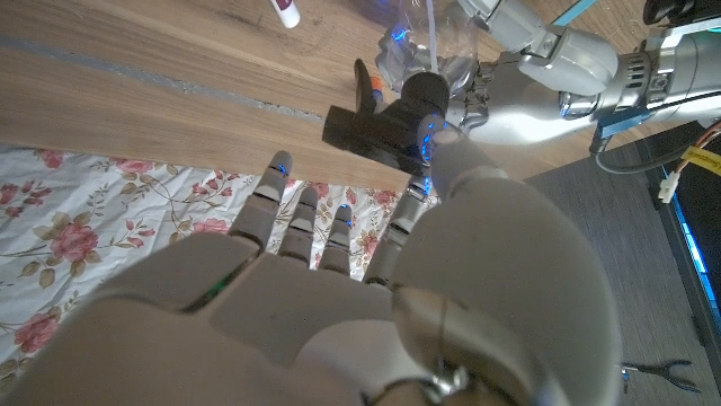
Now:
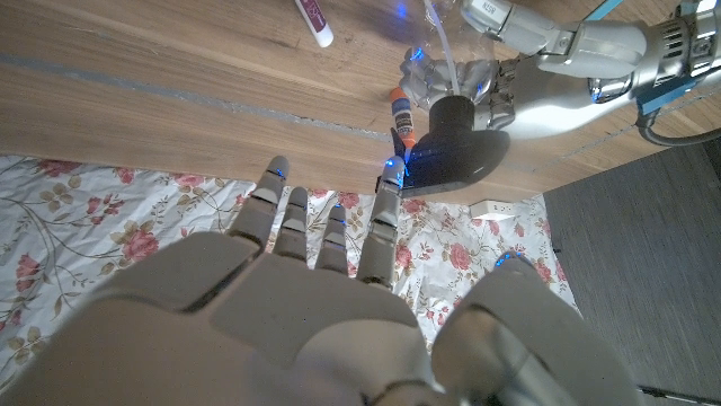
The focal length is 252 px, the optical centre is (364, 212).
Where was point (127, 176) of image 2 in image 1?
[54, 160]
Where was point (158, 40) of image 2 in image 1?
[81, 0]
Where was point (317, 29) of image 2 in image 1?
[281, 7]
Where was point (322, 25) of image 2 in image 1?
[287, 3]
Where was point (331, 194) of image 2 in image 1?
[300, 184]
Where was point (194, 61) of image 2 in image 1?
[132, 30]
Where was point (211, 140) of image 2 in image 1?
[159, 123]
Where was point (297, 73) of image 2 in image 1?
[260, 55]
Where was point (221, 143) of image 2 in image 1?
[172, 127]
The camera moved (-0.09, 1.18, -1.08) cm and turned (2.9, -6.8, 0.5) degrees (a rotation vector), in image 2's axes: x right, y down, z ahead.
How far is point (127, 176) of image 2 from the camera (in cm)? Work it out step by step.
In image 1: (54, 160)
Lens distortion: small
Corrected for the turn = (54, 160) rotated by (-2.9, 6.8, -0.5) degrees = (122, 181)
Shift in x = 122 - 127 = -5 px, too small to triangulate
Depth by eye ≈ 50.4 cm
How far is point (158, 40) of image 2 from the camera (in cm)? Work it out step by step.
In image 1: (81, 0)
Lens distortion: small, but non-square pixels can throw off triangulation
Depth by eye ≈ 26.5 cm
